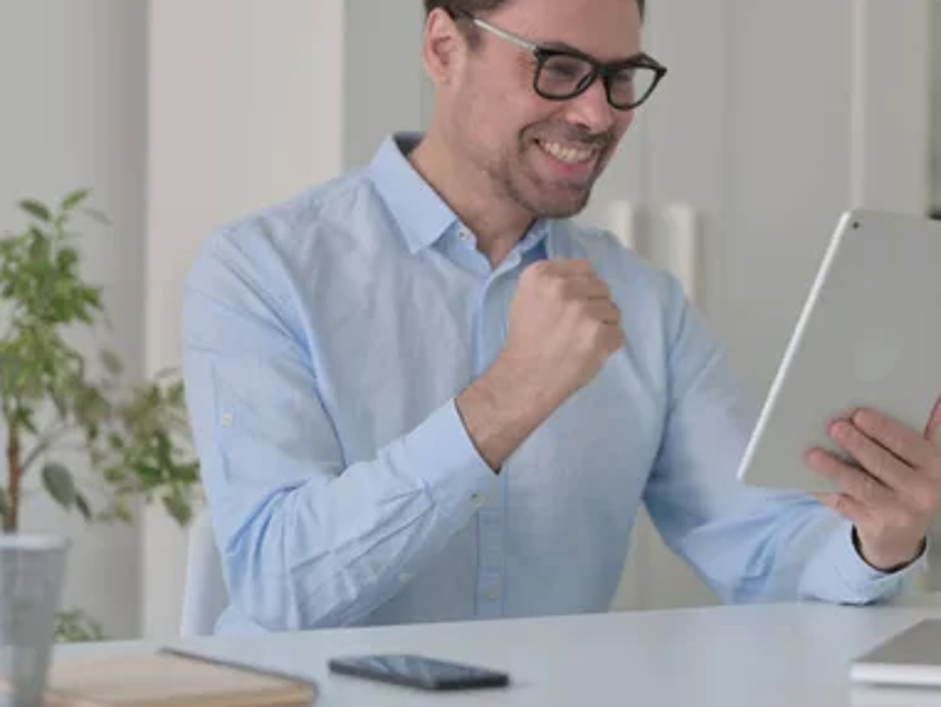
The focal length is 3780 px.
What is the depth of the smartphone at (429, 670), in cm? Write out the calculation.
Edges: (329, 660), (508, 685)
Actual size parallel to the image plane ≈ 12.1 cm
Size in pixels = √((508 - 329)² + (685 - 660)²) = 181 px
Depth = focal length × actual size / size in pixels = 3780 × 12.1 / 181 = 252.7 cm
